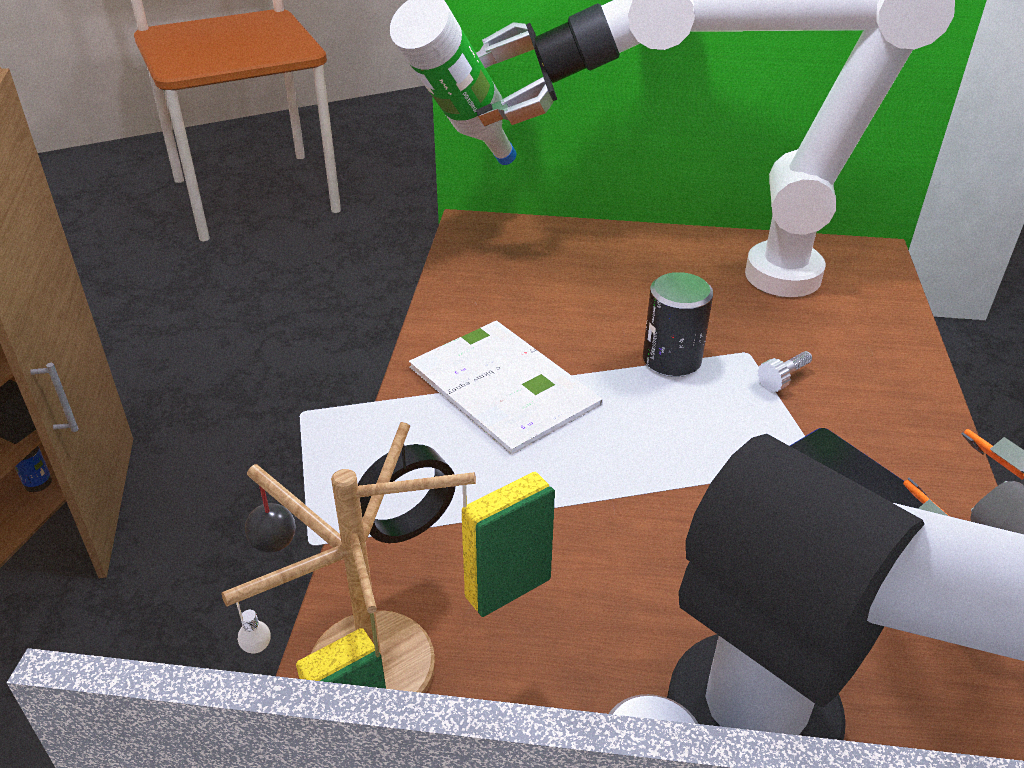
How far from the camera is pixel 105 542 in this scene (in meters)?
1.742

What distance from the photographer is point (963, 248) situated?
7.372 feet

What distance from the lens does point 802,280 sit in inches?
50.73

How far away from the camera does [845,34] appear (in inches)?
49.50

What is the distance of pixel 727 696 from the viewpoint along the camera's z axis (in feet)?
2.444

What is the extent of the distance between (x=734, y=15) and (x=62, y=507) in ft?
4.981

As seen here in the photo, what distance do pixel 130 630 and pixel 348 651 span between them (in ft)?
3.623

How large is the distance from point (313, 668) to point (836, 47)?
3.433ft

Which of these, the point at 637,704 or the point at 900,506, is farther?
the point at 637,704

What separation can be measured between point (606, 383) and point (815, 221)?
358mm

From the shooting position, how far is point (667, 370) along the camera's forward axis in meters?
1.164

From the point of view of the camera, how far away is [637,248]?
140.8cm

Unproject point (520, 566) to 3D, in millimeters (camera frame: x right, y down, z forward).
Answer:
(7, 145, 759)

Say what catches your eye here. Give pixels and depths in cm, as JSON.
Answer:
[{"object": "sponge", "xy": [507, 542], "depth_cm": 73.0}, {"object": "book", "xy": [505, 386], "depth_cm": 114.1}]

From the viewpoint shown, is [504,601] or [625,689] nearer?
[504,601]

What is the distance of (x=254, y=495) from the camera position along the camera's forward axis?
1.891 meters

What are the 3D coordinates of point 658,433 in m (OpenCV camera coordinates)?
(0.168, 0.057, 1.093)

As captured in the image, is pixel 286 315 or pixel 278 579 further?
pixel 286 315
